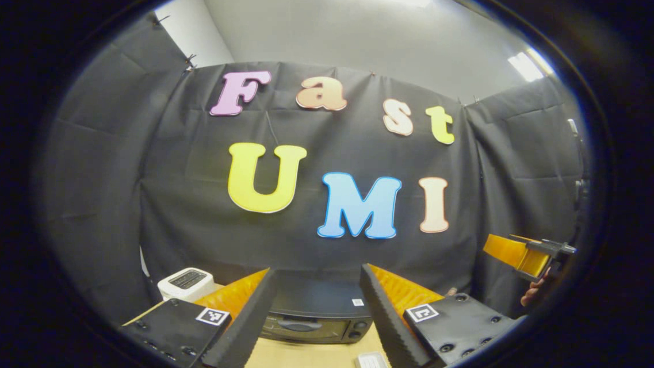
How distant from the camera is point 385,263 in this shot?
771 mm

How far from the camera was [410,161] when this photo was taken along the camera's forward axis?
2.827 feet

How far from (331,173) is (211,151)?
58.1 centimetres

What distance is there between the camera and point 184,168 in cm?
68.9

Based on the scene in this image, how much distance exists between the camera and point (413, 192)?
83.8cm

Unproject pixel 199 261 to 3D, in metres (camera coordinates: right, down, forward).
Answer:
(-0.598, 0.422, 0.649)

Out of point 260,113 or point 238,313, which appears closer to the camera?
point 238,313

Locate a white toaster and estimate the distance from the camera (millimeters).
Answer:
(186, 283), 369 millimeters

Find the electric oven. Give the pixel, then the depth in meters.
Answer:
(313, 317), 0.350 meters

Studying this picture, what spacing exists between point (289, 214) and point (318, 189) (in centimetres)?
17.7

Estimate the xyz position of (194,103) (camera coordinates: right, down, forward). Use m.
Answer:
(-0.732, -0.519, 0.736)

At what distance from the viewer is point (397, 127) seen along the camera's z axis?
87.7cm

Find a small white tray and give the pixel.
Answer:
(372, 367)

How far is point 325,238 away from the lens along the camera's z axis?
2.528 ft

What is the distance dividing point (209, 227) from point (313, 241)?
1.567 feet

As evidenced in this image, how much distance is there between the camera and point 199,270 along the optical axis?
49.1 cm

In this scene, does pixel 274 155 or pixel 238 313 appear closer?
pixel 238 313

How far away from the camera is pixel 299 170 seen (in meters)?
0.797

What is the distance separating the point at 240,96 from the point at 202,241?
33.48 inches

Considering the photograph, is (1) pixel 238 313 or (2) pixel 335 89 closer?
(1) pixel 238 313
